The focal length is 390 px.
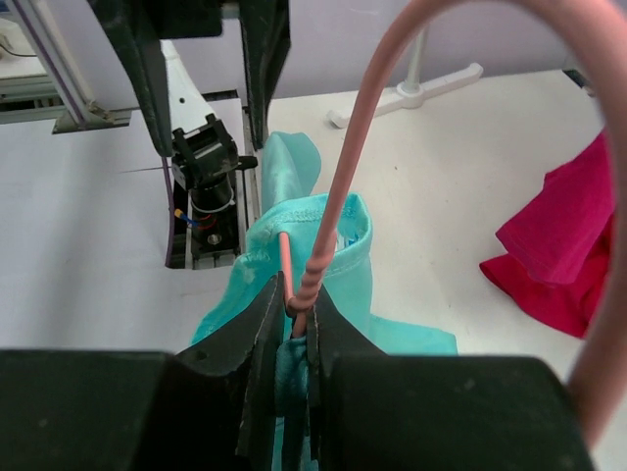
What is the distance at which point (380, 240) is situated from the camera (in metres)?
0.56

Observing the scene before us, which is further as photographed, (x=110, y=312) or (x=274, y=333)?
(x=110, y=312)

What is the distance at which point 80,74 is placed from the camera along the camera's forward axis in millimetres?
710

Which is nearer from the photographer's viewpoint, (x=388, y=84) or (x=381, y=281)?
(x=381, y=281)

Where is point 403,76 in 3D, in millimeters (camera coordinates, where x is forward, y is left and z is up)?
(829, -194, 358)

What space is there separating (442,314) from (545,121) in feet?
1.61

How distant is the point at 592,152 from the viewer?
302mm

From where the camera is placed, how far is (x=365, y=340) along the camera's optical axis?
0.281 feet

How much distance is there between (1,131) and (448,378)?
983mm

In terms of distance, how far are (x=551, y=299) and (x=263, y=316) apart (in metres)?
0.48

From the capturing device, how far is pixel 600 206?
0.32m

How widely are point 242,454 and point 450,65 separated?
3.013ft

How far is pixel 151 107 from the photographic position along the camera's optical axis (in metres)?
0.20

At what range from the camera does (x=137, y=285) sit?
0.52 m

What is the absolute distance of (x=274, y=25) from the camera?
21.0 centimetres

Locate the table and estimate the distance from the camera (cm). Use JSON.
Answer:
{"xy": [470, 167], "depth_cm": 65.2}

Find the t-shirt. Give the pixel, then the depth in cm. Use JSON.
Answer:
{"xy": [348, 269], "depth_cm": 17.4}

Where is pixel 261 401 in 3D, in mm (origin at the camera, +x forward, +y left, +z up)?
(85, 12, -36)

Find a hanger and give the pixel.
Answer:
(340, 186)

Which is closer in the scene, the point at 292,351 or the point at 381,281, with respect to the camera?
the point at 292,351
